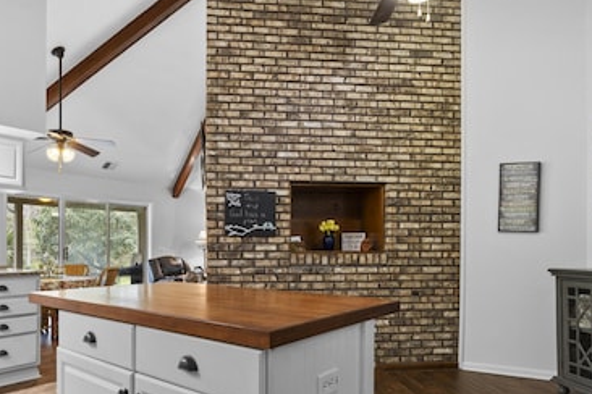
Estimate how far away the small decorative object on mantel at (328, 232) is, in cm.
433.2
